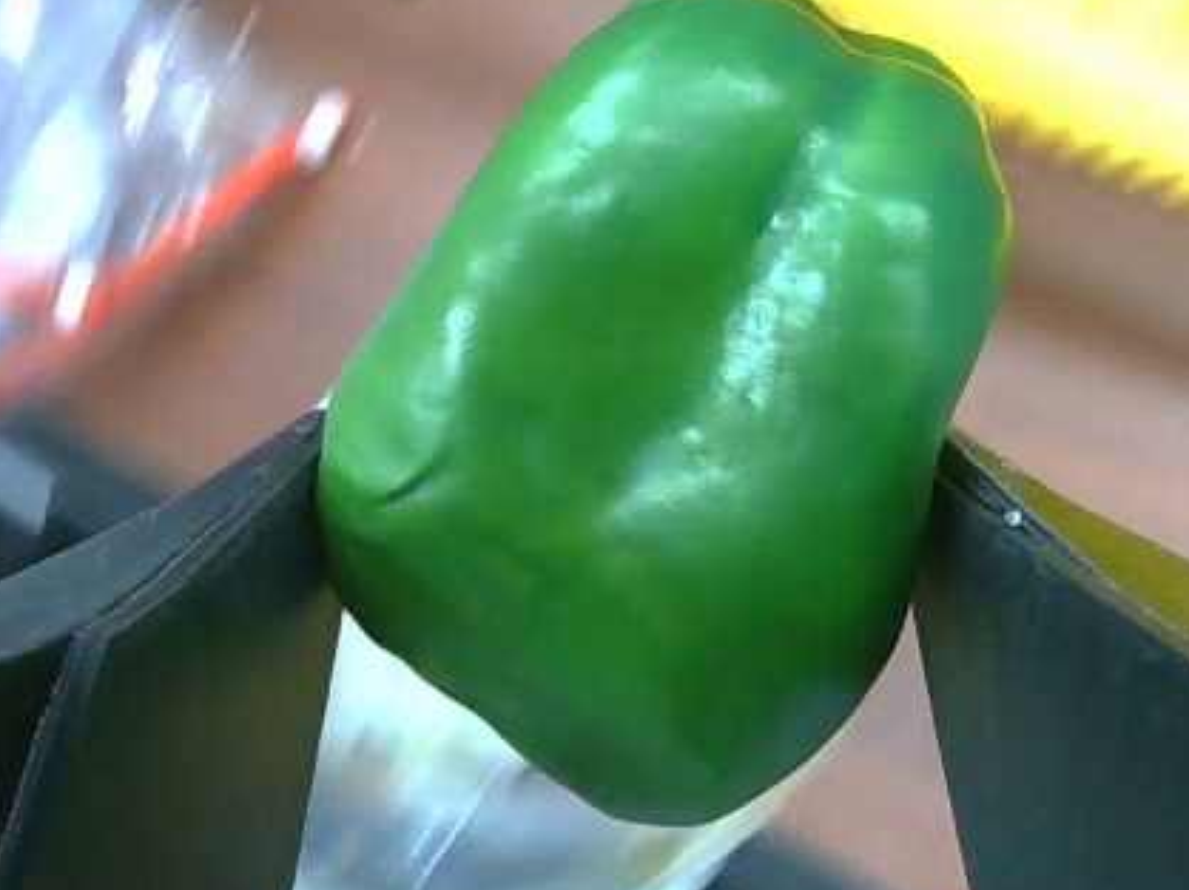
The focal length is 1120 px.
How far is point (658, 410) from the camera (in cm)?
11.3
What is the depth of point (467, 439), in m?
0.111
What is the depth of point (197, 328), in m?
0.549
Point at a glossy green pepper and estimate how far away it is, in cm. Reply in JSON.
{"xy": [672, 371], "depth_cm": 11.3}
